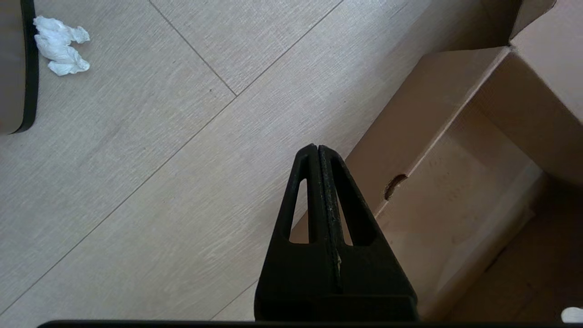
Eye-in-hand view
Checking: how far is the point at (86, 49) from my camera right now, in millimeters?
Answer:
330 mm
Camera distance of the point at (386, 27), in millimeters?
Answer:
371 mm
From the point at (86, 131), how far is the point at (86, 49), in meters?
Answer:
0.094 m
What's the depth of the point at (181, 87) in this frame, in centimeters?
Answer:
35.7 cm
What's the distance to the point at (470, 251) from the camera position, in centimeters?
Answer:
47.2 cm
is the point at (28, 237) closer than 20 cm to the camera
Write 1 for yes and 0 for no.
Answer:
0
